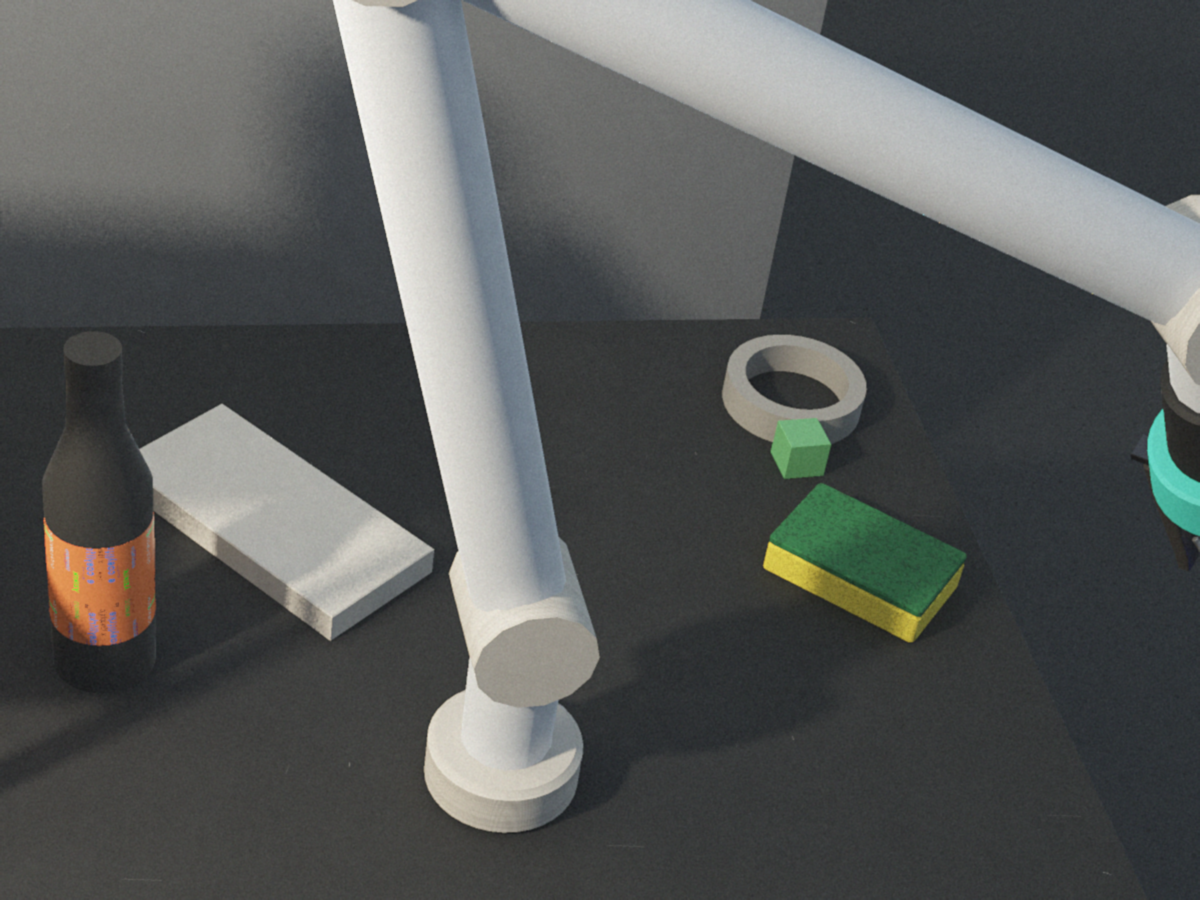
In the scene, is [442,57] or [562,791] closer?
[442,57]

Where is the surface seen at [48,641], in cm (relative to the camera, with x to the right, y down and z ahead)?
(-33.0, 11.5, 124.7)

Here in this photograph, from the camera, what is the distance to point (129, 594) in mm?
1179

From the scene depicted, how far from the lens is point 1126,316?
2763 mm

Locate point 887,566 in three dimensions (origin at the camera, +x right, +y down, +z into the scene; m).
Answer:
(0.186, 0.075, 1.348)

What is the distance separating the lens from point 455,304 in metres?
0.95

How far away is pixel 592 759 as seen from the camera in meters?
1.23

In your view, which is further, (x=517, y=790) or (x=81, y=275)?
(x=81, y=275)

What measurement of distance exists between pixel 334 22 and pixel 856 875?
835 millimetres

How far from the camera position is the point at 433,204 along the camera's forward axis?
0.91m

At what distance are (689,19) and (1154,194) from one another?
2290 millimetres

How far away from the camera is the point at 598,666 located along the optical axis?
50.69 inches

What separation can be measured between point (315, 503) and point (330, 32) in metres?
0.49

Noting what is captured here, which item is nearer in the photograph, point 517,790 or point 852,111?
point 852,111

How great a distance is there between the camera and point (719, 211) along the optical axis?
185.2cm

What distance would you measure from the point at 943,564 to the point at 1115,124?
197.8cm

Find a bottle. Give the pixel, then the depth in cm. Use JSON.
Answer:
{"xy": [99, 529], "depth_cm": 113.9}

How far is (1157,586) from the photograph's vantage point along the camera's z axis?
7.698ft
